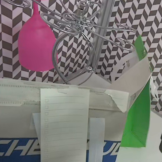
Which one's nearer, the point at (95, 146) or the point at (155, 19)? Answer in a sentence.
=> From the camera's viewpoint, the closer of the point at (95, 146) and the point at (155, 19) is the point at (95, 146).
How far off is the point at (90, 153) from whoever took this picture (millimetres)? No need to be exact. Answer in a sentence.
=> From where the picture was taken, the point at (90, 153) is about 348 millimetres away.
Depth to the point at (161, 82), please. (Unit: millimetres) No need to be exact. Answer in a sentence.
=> From where the picture was taken, the point at (161, 82) is about 743 millimetres away.
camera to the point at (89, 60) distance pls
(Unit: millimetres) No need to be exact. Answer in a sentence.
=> The range from the camera to the point at (89, 60) is 889 millimetres.
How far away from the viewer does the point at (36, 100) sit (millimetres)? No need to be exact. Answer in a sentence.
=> Judging by eye, the point at (36, 100) is 320 millimetres from the camera.
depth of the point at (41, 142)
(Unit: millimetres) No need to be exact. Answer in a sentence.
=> The distance from the camera to the point at (41, 142) comes out to 330 millimetres.
